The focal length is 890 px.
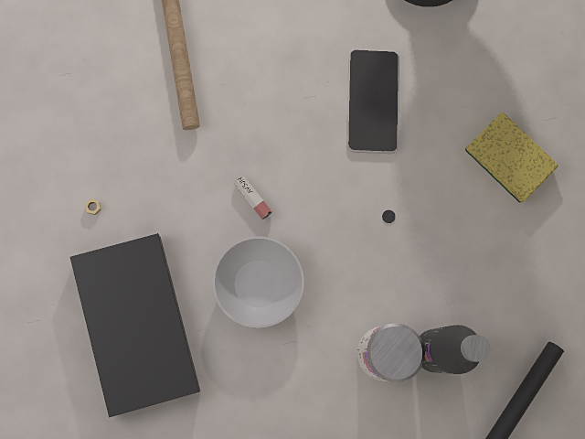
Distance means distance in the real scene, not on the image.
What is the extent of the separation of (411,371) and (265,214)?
0.296 m

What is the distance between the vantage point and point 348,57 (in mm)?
1292

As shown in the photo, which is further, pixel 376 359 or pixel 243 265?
pixel 243 265

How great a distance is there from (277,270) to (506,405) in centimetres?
36.4

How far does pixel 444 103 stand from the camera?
129.2 centimetres

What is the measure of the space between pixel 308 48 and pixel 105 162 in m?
0.334

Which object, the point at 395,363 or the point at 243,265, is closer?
the point at 395,363

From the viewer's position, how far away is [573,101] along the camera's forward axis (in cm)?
130.2

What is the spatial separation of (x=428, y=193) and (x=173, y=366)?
43.0 centimetres

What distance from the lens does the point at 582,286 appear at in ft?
4.131

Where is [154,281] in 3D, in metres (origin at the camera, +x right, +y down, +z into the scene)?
(-0.185, 0.083, 1.195)

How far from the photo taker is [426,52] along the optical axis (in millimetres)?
1303

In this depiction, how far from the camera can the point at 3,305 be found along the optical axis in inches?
47.92

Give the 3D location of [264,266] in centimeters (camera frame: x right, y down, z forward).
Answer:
(-3.9, 6.5, 123.8)

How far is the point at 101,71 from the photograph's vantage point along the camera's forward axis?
1275 mm

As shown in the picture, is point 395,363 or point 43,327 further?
point 43,327

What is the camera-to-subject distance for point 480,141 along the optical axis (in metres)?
1.259
